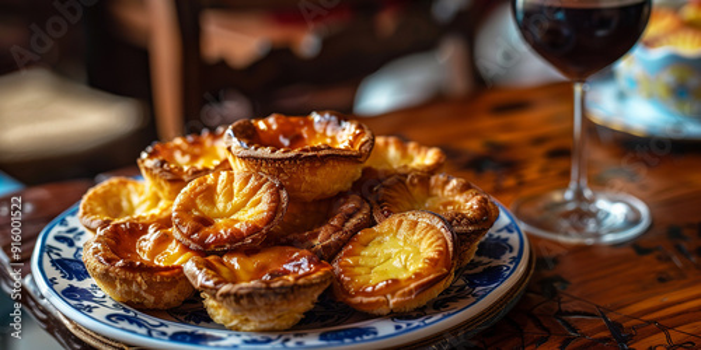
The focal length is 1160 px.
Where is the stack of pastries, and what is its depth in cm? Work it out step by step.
Position in the image: (285, 221)
Edges: (91, 230), (495, 213)
Size in the image = √((495 - 91)² + (230 - 213)²) = 404 px
Actual size ≈ 19.4 cm
Depth = focal length × actual size / size in the image = 1160 × 19.4 / 404 = 55.7 cm
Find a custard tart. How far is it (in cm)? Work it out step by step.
Position in the image: (260, 286)
Edges: (195, 287), (330, 283)
Size in the image = √((330 - 195)² + (287 - 283)²) = 135 px
Actual size ≈ 6.0 cm
Depth = focal length × actual size / size in the image = 1160 × 6.0 / 135 = 51.6 cm
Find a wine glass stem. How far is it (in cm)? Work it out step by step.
Position in the image: (579, 153)
Edges: (579, 81), (579, 206)
Size in the image = 206 - 81 = 125 px
Actual size ≈ 7.5 cm
Depth = focal length × actual size / size in the image = 1160 × 7.5 / 125 = 69.6 cm
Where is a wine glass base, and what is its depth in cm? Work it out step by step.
Position in the image: (583, 217)
Edges: (512, 212), (651, 220)
Size in the image = √((651 - 512)² + (220 - 212)²) = 139 px
Actual size ≈ 8.2 cm
Depth = focal length × actual size / size in the image = 1160 × 8.2 / 139 = 68.4 cm
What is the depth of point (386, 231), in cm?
55.4
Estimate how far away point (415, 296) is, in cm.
52.3
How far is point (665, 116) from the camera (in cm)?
81.8
